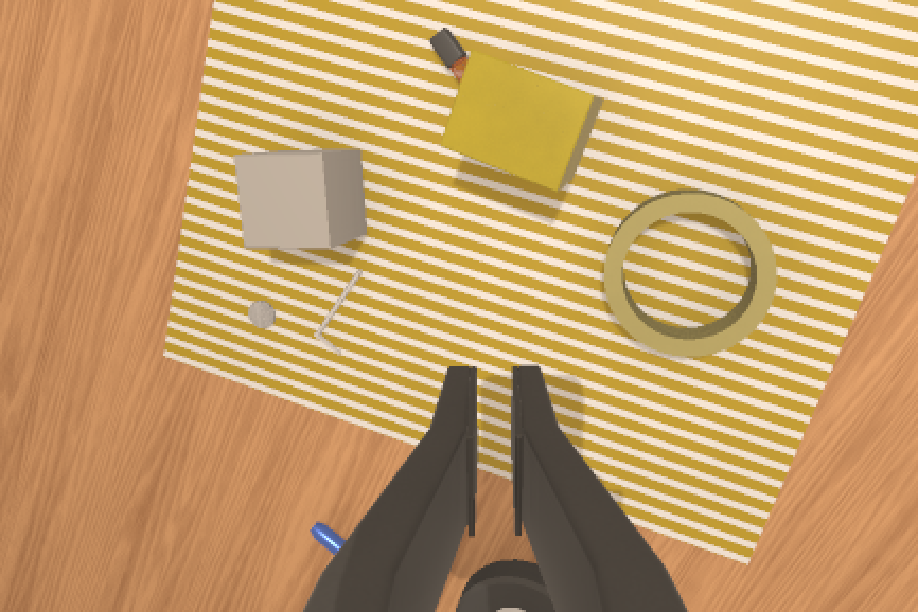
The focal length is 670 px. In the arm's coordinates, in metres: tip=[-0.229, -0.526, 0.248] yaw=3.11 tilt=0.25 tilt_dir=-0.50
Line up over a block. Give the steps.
Block: at (520, 121)
Spot straight below the gripper: (589, 227)
Error right in the picture ≈ -0.030 m
Error up in the picture ≈ 0.065 m
Picture right, in the arm's axes = (cos(yaw), sin(yaw)) = (cos(3.11), sin(3.11)) = (-1.000, 0.032)
Picture up, in the arm's axes = (-sin(yaw), cos(yaw)) = (-0.032, -1.000)
Move = error right × picture right + error up × picture up = -0.030 × (-1.000, 0.032) + 0.065 × (-0.032, -1.000) = (0.028, -0.066) m
Target = tip + move = (-0.229, -0.526) + (0.028, -0.066) = (-0.201, -0.592) m
Distance to move = √(0.028² + (-0.066)²) = 0.072 m
Lined up to begin with (within 0.02 m)? 0.072 ≥ 0.02, so no
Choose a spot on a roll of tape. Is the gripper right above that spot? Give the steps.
Roll of tape: at (711, 331)
Spot straight below the gripper: (589, 227)
Error right in the picture ≈ 0.076 m
Error up in the picture ≈ -0.058 m
Picture right, in the arm's axes = (cos(yaw), sin(yaw)) = (cos(3.11), sin(3.11)) = (-1.000, 0.032)
Picture up, in the arm's axes = (-sin(yaw), cos(yaw)) = (-0.032, -1.000)
Move = error right × picture right + error up × picture up = 0.076 × (-1.000, 0.032) + (-0.058) × (-0.032, -1.000) = (-0.074, 0.060) m
Target = tip + move = (-0.229, -0.526) + (-0.074, 0.060) = (-0.303, -0.466) m
Distance to move = √((-0.074)² + 0.060²) = 0.095 m
Lined up (within 0.02 m)? 0.095 ≥ 0.02, so no
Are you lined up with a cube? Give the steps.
Cube: at (302, 198)
Spot straight below the gripper: (589, 227)
Error right in the picture ≈ -0.163 m
Error up in the picture ≈ 0.021 m
Picture right, in the arm's axes = (cos(yaw), sin(yaw)) = (cos(3.11), sin(3.11)) = (-1.000, 0.032)
Picture up, in the arm's axes = (-sin(yaw), cos(yaw)) = (-0.032, -1.000)
Move = error right × picture right + error up × picture up = -0.163 × (-1.000, 0.032) + 0.021 × (-0.032, -1.000) = (0.162, -0.026) m
Target = tip + move = (-0.229, -0.526) + (0.162, -0.026) = (-0.067, -0.552) m
Distance to move = √(0.162² + (-0.026)²) = 0.164 m
Lined up (within 0.02 m)? 0.164 ≥ 0.02, so no
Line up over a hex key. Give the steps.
Hex key: at (333, 310)
Spot straight below the gripper: (589, 227)
Error right in the picture ≈ -0.173 m
Error up in the picture ≈ -0.063 m
Picture right, in the arm's axes = (cos(yaw), sin(yaw)) = (cos(3.11), sin(3.11)) = (-1.000, 0.032)
Picture up, in the arm's axes = (-sin(yaw), cos(yaw)) = (-0.032, -1.000)
Move = error right × picture right + error up × picture up = -0.173 × (-1.000, 0.032) + (-0.063) × (-0.032, -1.000) = (0.175, 0.057) m
Target = tip + move = (-0.229, -0.526) + (0.175, 0.057) = (-0.054, -0.469) m
Distance to move = √(0.175² + 0.057²) = 0.184 m
Lined up to begin with (within 0.02 m)? 0.184 ≥ 0.02, so no
